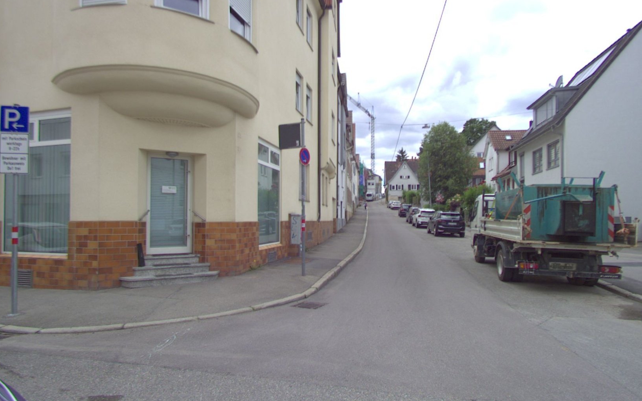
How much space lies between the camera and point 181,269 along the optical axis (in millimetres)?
8197

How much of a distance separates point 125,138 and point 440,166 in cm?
4224

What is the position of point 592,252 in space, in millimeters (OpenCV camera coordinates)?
(5549, 1038, 7898)

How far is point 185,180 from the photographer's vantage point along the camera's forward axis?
8.78 meters

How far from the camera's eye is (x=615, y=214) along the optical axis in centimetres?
776

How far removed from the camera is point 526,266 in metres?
7.68

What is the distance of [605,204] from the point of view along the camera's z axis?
7742mm

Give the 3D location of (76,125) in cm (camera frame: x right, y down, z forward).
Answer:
(-477, -142, 774)

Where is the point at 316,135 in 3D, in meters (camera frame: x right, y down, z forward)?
(-0.21, -2.76, 17.07)

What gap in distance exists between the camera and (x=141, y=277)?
7.82 meters

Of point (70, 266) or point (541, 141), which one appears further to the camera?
point (541, 141)

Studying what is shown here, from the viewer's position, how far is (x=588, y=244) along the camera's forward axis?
7.43 m

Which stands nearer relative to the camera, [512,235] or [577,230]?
[577,230]

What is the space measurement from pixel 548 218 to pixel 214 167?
23.5 ft

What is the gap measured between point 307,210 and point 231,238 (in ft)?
22.5

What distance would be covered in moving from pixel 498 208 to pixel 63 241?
34.6 ft

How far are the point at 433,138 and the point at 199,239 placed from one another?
145 ft

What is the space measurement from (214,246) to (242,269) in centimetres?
98

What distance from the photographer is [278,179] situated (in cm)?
1214

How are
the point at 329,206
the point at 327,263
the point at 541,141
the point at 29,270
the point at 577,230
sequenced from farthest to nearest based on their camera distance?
the point at 541,141 > the point at 329,206 > the point at 327,263 > the point at 29,270 > the point at 577,230

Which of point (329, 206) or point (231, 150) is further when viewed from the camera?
point (329, 206)

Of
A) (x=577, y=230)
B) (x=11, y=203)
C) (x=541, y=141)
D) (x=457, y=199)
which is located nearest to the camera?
(x=577, y=230)

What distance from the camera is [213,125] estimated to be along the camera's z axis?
28.5 ft
